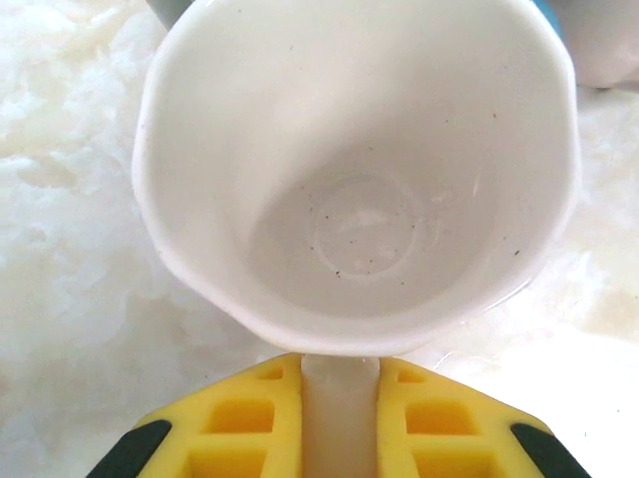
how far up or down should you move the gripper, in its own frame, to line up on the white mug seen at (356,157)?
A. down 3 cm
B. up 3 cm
B

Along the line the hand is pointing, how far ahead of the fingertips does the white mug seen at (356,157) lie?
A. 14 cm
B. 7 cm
B

